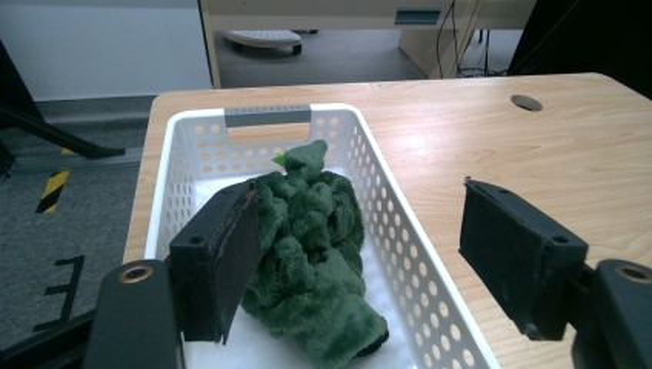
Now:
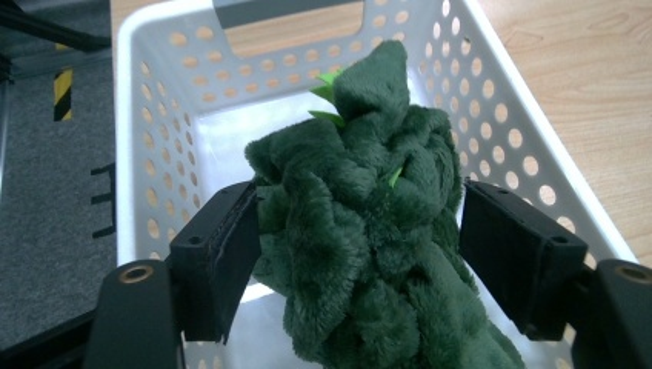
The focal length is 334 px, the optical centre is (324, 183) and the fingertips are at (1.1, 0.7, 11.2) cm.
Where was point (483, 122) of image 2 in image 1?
[377, 200]
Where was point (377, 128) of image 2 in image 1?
[303, 173]
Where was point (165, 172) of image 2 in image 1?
[175, 211]
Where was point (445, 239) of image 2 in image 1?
[347, 256]
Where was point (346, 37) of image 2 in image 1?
[300, 141]
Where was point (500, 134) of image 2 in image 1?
[384, 205]
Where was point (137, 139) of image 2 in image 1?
[167, 181]
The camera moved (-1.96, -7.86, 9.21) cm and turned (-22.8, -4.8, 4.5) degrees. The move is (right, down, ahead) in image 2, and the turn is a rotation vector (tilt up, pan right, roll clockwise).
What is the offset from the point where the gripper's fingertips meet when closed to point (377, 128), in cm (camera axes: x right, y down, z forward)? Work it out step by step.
In image 1: (303, 173)
Lens distortion: small
With the camera's turn undone = (303, 173) rotated by (22.8, 4.8, -4.5) degrees = (324, 32)
Shift in y = 32 − 128 = -96 px
Pixels from centre = 32 − 183 = -151 px
Depth = (focal length × move down − pixels from centre × move ahead) ÷ shift = (334 × (-7.86) − (-151) × 9.21) ÷ (-96) = (-2625.24 − (-1390.71)) ÷ (-96) = -1234.53 ÷ (-96) = 12.9 cm
Right of the camera = (x − centre x) × depth ÷ focal length = (377 − 324) × 12.9 ÷ 334 = 2.0 cm
Down from the camera = (y − centre y) × depth ÷ focal length = (128 − 183) × 12.9 ÷ 334 = -2.1 cm
From the fingertips = (right, down, depth) − fingertips = (2.0, -2.1, 12.9) − (1.1, 0.7, 11.2) = (0.9, -2.8, 1.7) cm
Between the fingers? no
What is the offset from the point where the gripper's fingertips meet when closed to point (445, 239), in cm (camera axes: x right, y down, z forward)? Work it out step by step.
In image 1: (347, 256)
Lens distortion: small
With the camera's turn undone = (347, 256) rotated by (22.8, 4.8, -4.5) degrees = (376, 118)
Shift in y = 118 − 239 = -121 px
Pixels from centre = 118 − 183 = -65 px
Depth = (focal length × move down − pixels from centre × move ahead) ÷ shift = (334 × (-7.86) − (-65) × 9.21) ÷ (-121) = (-2625.24 − (-598.65)) ÷ (-121) = -2026.59 ÷ (-121) = 16.7 cm
Right of the camera = (x − centre x) × depth ÷ focal length = (445 − 324) × 16.7 ÷ 334 = 6.0 cm
Down from the camera = (y − centre y) × depth ÷ focal length = (239 − 183) × 16.7 ÷ 334 = 2.8 cm
From the fingertips = (right, down, depth) − fingertips = (6.0, 2.8, 16.7) − (1.1, 0.7, 11.2) = (4.9, 2.1, 5.5) cm
Between the fingers? no
